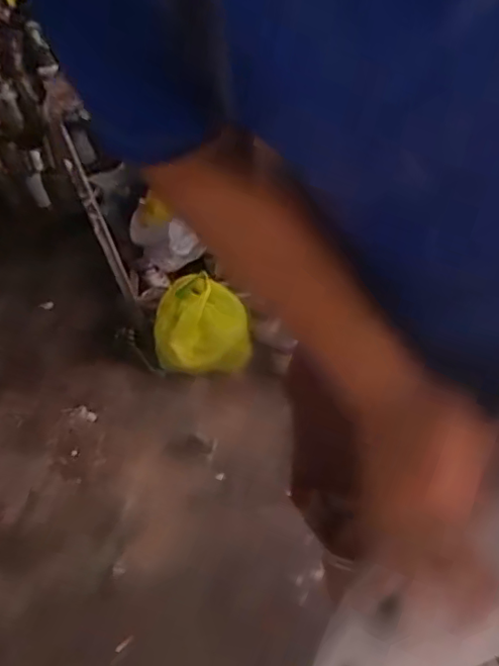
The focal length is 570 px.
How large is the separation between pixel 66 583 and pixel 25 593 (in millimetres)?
91

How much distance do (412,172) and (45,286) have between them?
6.593ft

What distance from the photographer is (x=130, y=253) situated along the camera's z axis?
2178mm

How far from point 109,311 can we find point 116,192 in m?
0.45

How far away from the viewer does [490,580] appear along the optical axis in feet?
1.11

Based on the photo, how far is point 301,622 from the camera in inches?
44.68

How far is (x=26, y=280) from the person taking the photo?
2.13 m

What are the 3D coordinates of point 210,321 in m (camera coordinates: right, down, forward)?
(-0.088, -0.023, 1.575)

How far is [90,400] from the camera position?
1.68m

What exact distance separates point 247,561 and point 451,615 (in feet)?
3.22

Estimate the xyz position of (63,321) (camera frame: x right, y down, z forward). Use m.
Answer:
(-0.575, -0.025, 1.993)

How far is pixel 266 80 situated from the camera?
0.24 meters

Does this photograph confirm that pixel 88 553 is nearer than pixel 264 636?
No

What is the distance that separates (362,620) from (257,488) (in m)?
1.04

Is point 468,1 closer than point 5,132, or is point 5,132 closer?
point 468,1

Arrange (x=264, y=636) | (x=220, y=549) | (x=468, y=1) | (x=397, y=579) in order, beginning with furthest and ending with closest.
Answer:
(x=220, y=549)
(x=264, y=636)
(x=397, y=579)
(x=468, y=1)

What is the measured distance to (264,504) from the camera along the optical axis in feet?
4.47

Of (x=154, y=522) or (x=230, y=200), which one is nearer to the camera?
(x=230, y=200)

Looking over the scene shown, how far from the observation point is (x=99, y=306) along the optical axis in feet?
6.59

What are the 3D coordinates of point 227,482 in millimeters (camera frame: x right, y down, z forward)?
(-43, 377, 1428)

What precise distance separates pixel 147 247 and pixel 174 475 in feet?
2.27

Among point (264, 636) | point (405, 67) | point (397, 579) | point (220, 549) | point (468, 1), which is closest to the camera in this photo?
point (468, 1)

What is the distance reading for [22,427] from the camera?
165.0 cm
